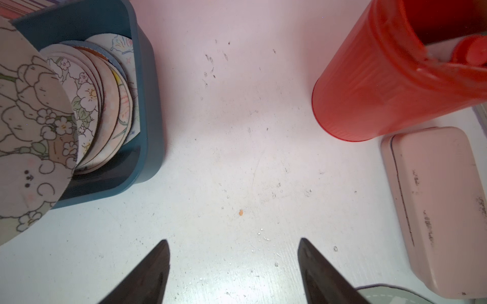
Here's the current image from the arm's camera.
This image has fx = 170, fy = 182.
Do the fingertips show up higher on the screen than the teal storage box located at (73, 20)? no
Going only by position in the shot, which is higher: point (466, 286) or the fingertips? the fingertips
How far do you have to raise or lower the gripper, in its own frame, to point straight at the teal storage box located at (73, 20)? up: 0.137 m
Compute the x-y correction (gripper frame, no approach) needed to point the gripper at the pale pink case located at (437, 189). right: 0.220 m, then down: 0.030 m
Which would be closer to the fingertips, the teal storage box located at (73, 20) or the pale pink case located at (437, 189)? pale pink case
